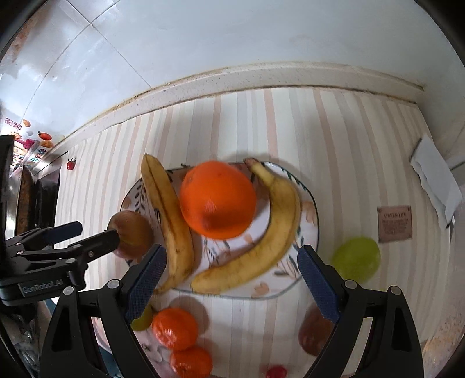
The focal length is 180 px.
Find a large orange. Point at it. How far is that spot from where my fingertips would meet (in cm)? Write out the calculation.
Where the fingertips would meet: at (232, 246), depth ≈ 12.9 cm
Large orange: at (217, 199), depth ≈ 15.1 cm
Forward = object depth − fingertip depth = 15.1 − 12.9 = 2.2 cm
Right of the fingertips ≈ -1.2 cm
Down from the fingertips ≈ -3.5 cm
Distance = √(forward² + right² + down²) = √(2.2² + (-1.2)² + (-3.5)²) = 4.3 cm
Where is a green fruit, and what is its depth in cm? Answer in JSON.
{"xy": [356, 259], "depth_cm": 14.3}
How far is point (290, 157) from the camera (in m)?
0.224
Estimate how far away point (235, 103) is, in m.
0.263
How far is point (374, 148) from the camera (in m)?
0.195
